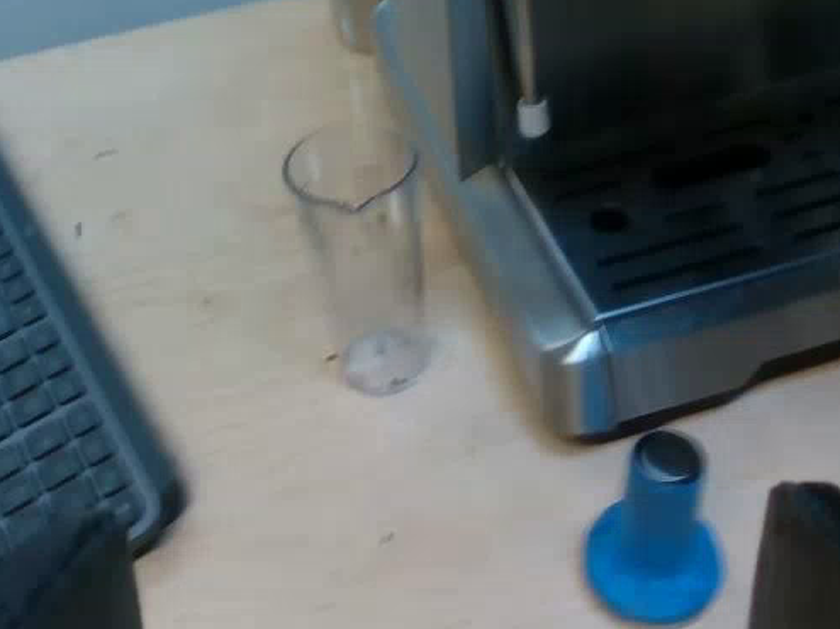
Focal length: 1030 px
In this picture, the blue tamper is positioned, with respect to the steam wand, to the right.
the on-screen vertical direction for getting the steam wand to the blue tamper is down
